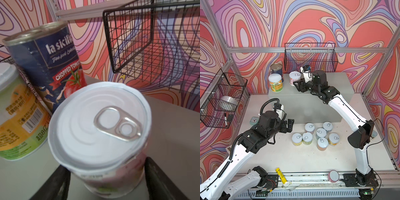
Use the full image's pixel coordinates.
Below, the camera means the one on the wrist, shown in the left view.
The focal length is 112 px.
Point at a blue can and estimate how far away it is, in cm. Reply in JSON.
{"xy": [49, 63], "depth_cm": 12.4}
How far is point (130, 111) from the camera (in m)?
0.081
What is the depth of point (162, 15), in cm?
26.9
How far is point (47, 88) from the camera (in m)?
0.140
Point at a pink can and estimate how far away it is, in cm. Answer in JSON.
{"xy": [99, 124], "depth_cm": 7.8}
